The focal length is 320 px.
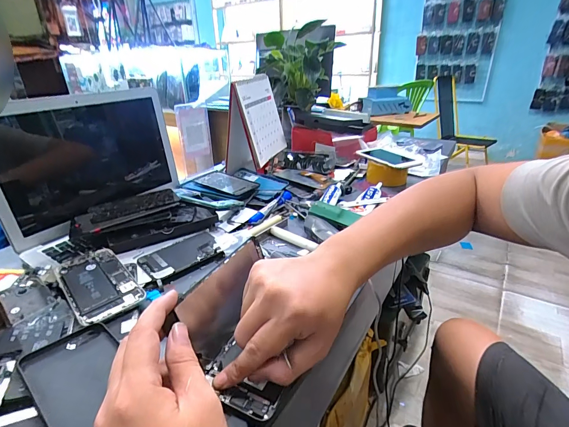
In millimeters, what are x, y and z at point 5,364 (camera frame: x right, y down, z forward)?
(-272, 147, 315)

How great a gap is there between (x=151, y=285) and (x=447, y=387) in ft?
1.850

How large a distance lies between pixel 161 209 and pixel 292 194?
0.883 ft

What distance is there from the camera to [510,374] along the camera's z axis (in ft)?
1.709

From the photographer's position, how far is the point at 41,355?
31.8cm

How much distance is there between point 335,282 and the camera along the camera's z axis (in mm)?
296

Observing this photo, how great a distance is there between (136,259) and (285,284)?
30.0cm

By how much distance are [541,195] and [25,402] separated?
20.31 inches

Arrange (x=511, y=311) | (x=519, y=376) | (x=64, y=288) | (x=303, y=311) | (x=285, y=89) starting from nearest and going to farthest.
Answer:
1. (x=303, y=311)
2. (x=64, y=288)
3. (x=519, y=376)
4. (x=285, y=89)
5. (x=511, y=311)

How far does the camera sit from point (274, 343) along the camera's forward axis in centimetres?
26.7

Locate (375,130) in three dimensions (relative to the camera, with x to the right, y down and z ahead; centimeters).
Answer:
(24.8, -22.5, 87.8)

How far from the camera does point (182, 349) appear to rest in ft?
0.820

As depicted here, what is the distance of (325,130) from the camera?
86.9cm

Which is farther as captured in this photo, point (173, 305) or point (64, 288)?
point (64, 288)

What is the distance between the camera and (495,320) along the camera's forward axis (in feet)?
4.323

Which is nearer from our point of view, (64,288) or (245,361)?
(245,361)

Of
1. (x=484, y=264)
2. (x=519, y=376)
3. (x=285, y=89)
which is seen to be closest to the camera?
(x=519, y=376)

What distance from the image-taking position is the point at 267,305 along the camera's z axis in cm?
27.0

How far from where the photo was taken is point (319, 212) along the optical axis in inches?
22.02

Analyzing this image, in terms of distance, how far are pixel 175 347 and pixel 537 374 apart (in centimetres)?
58.6

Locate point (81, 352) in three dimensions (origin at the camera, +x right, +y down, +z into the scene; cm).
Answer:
(-20.7, 14.2, 33.0)

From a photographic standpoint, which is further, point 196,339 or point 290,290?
point 196,339

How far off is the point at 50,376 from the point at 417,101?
247.7 centimetres
